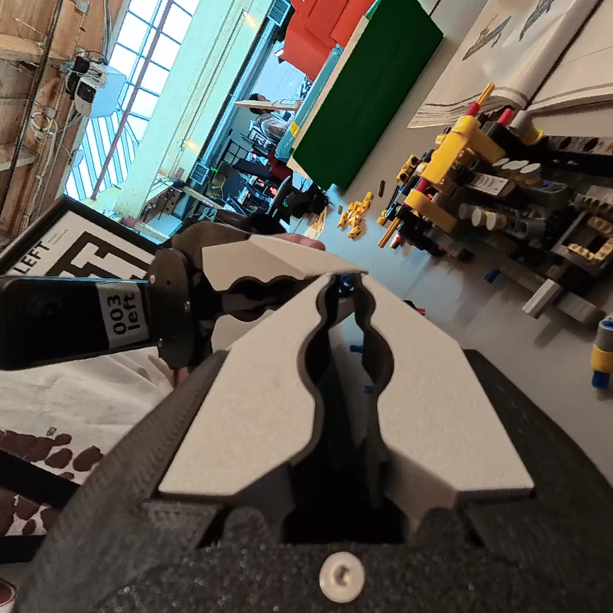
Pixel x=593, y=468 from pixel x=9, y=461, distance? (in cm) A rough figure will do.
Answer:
31cm
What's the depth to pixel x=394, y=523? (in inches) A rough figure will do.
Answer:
7in
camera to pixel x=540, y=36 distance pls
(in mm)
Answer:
245mm
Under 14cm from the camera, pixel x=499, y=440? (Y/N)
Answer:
Y
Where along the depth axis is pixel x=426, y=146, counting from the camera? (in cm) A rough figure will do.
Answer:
39cm
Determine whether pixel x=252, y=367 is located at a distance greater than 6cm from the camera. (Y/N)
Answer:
Y
